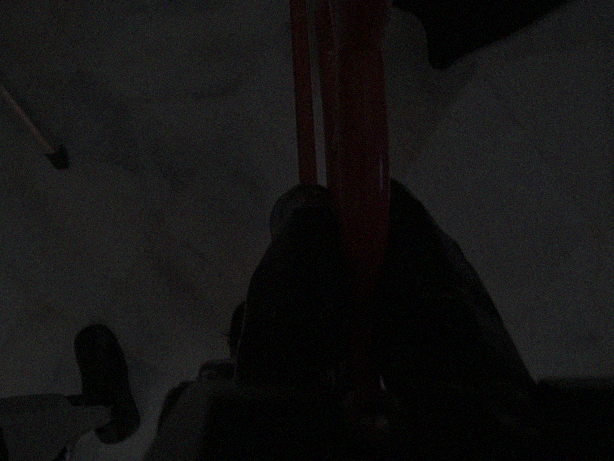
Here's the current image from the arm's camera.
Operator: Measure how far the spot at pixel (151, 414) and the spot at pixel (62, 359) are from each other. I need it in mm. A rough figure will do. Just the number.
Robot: 168
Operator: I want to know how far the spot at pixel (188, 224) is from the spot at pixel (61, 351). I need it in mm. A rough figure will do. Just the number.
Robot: 291
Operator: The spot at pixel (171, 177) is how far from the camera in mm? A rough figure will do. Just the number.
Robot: 641
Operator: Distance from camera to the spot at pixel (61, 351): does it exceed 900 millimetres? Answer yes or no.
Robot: No.
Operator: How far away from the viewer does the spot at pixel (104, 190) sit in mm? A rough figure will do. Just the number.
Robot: 639
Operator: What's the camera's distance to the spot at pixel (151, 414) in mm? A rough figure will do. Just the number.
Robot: 629
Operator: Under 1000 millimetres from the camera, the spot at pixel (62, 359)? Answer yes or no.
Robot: Yes.
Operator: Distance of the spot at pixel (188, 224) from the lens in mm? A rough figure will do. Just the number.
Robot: 638
